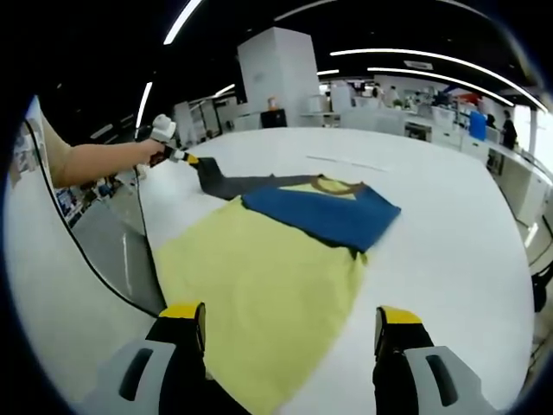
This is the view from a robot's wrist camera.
depth margin the garment near <285, 259> over point <340, 273>: 4cm
depth margin point <206, 144> over point <408, 162>: 98cm
depth margin point <298, 111> over point <337, 113>: 58cm
depth margin point <263, 221> over point <351, 363>: 21cm
range the garment near <285, 259> to point <263, 221>: 11cm
distance between point <298, 111> and point <206, 144>: 198cm
